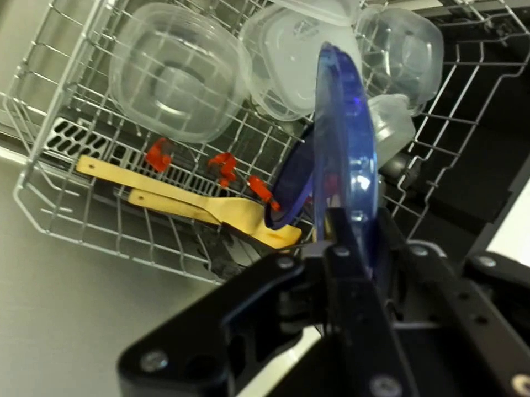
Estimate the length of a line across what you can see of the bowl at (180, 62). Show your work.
Physical span ≈ 16.8 cm
Edges: (115, 46), (242, 101)
Span in pixels = √((242 - 115)² + (101 - 46)²) = 138 px
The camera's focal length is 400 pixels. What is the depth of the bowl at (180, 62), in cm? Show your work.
Distance from the camera = focal length × physical span / span in pixels = 400 × 16.8 / 138 = 48.7 cm
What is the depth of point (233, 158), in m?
0.605
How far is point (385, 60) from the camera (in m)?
0.611
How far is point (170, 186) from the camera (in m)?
0.618
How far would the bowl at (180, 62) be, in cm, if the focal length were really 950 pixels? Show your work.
Distance from the camera = focal length × physical span / span in pixels = 950 × 16.8 / 138 = 115.7 cm
